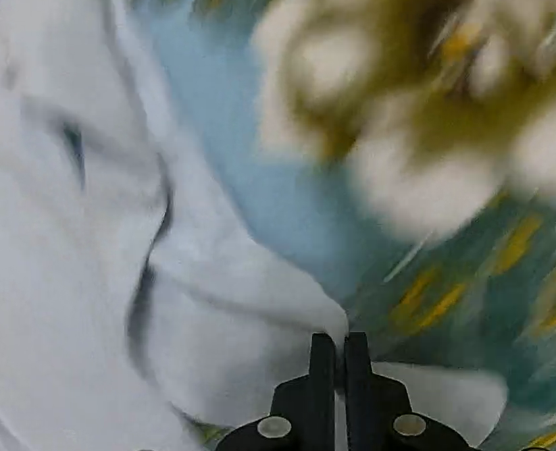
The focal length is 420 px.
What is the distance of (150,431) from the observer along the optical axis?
0.540 feet

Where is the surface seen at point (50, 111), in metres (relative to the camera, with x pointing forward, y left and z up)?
(0.168, 0.107, 0.053)

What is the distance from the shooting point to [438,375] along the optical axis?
0.435 feet

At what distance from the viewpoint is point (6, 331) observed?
183 mm

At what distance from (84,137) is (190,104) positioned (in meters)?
0.050

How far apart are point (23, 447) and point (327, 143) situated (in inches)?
9.22

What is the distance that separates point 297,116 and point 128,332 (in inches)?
4.30

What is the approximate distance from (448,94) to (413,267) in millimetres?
64

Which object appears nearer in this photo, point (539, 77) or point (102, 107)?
point (539, 77)

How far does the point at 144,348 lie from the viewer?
16.0 centimetres

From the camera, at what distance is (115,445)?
0.169 meters

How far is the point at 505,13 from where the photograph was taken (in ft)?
0.421

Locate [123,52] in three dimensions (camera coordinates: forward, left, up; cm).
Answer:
(16.3, 6.9, 7.5)

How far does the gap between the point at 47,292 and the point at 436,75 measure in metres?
0.191

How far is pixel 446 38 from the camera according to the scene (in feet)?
0.440

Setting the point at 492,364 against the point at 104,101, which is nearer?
the point at 492,364

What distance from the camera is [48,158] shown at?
0.176m

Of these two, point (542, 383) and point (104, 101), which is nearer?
point (542, 383)

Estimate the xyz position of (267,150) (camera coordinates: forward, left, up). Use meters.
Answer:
(0.150, 0.004, 0.027)

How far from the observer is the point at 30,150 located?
0.178m

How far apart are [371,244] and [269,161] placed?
47 millimetres
